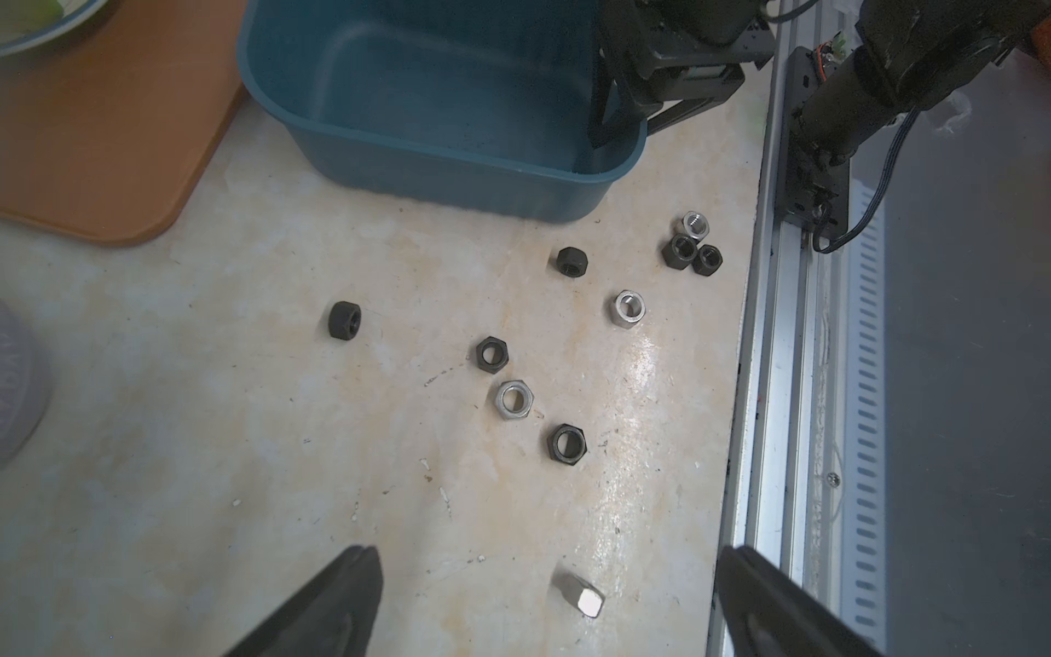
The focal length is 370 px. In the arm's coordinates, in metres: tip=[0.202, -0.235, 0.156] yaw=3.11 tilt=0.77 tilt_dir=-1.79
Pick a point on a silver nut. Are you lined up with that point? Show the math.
Silver nut: at (516, 411)
Where the gripper would land if lowered straight down: (496, 501)
Offset right in the image ≈ 0.011 m
Offset up in the image ≈ 0.051 m
Image right, in the arm's axes = (cos(yaw), sin(yaw)) = (cos(3.11), sin(3.11)) = (-1.000, 0.032)
Image up, in the arm's axes = (-sin(yaw), cos(yaw)) = (-0.032, -1.000)
Move = offset right · image right + offset up · image up = 0.011 · (-1.000, 0.032) + 0.051 · (-0.032, -1.000) = (-0.013, -0.051) m
New position = tip + move = (0.202, -0.235) + (-0.013, -0.051) = (0.189, -0.286) m
Length of the move = √((-0.013)² + (-0.051)²) = 0.053 m
Lined up (within 0.02 m)? 0.053 ≥ 0.02, so no
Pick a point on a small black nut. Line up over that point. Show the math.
Small black nut: at (345, 316)
Where the gripper would land if lowered straight down: (496, 501)
Offset right in the image ≈ -0.098 m
Offset up in the image ≈ 0.103 m
Image right, in the arm's axes = (cos(yaw), sin(yaw)) = (cos(3.11), sin(3.11)) = (-1.000, 0.032)
Image up, in the arm's axes = (-sin(yaw), cos(yaw)) = (-0.032, -1.000)
Move = offset right · image right + offset up · image up = -0.098 · (-1.000, 0.032) + 0.103 · (-0.032, -1.000) = (0.095, -0.106) m
New position = tip + move = (0.202, -0.235) + (0.095, -0.106) = (0.297, -0.341) m
Length of the move = √(0.095² + (-0.106)²) = 0.142 m
Lined up before moving (within 0.02 m)? 0.142 ≥ 0.02, so no
